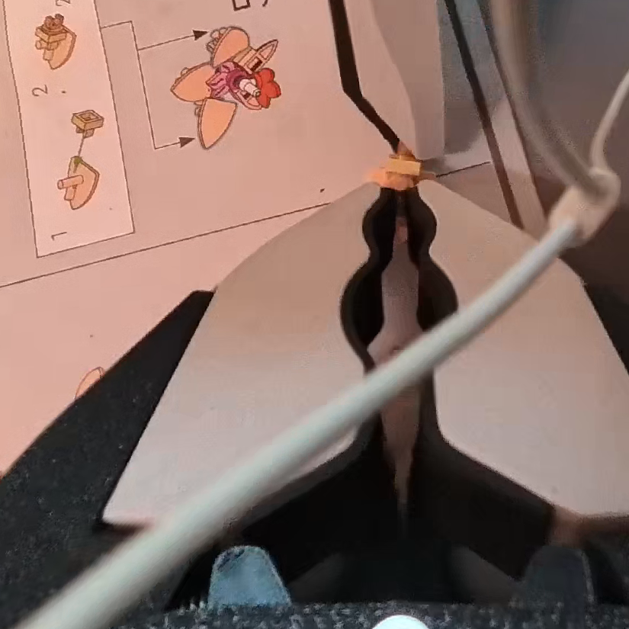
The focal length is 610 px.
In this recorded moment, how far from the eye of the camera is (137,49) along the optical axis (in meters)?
0.161

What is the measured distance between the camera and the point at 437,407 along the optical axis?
3.02 inches

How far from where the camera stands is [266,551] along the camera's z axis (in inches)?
2.82

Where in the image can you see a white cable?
(258, 485)

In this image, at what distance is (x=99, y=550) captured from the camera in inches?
2.73

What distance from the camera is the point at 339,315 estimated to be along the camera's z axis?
9.1cm

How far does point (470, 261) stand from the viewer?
9.8 cm

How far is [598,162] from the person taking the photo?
0.437 feet

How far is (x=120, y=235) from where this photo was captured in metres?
0.157
